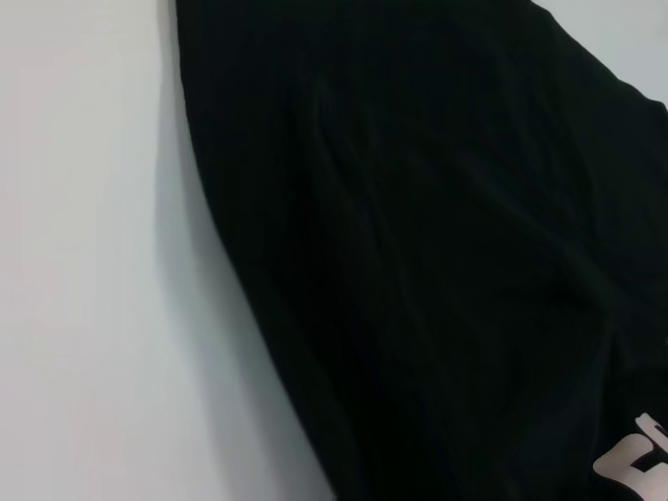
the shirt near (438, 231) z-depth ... 303 millimeters
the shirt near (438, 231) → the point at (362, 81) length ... 86 millimeters
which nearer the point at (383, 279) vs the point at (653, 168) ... The point at (383, 279)
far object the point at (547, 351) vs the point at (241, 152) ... The point at (547, 351)
